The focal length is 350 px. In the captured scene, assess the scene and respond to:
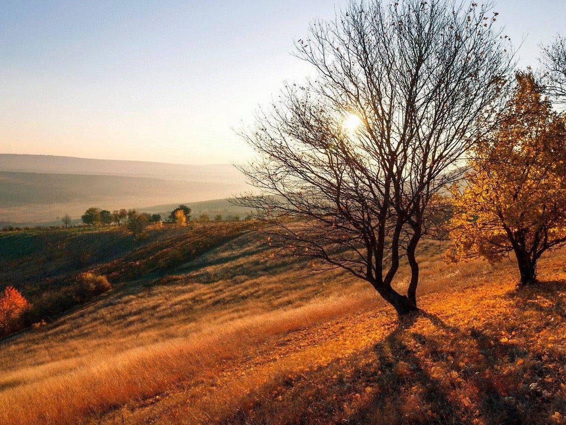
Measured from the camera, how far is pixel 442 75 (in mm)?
10007

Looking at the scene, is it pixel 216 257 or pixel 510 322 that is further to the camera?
pixel 216 257

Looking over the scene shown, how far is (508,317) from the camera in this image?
8601 mm

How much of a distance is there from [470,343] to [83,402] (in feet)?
34.2

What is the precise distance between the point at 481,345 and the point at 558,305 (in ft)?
10.9

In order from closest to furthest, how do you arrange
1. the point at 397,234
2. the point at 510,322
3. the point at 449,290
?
the point at 510,322 → the point at 397,234 → the point at 449,290

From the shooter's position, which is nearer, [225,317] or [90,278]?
[225,317]

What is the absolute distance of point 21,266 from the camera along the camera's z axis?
74.7 metres

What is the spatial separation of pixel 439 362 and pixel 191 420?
16.1 ft

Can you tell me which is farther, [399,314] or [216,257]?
[216,257]

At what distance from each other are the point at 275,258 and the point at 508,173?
28.0ft

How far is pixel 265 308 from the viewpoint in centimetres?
2543

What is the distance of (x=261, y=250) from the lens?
45.4 meters

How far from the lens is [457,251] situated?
14.3m

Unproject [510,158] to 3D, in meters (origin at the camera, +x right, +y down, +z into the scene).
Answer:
(7.81, -1.84, 11.93)

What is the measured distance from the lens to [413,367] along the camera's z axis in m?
6.80

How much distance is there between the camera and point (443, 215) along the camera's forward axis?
12287 millimetres

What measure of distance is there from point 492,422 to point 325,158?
784 cm

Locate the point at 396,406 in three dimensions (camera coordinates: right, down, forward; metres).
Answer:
(1.72, 2.93, 5.27)

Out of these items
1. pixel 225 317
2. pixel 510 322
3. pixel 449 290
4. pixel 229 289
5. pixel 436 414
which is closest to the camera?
pixel 436 414

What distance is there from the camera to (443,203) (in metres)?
13.3

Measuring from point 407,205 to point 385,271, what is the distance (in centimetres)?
1977

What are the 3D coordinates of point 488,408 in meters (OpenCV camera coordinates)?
(2.81, 2.68, 4.75)
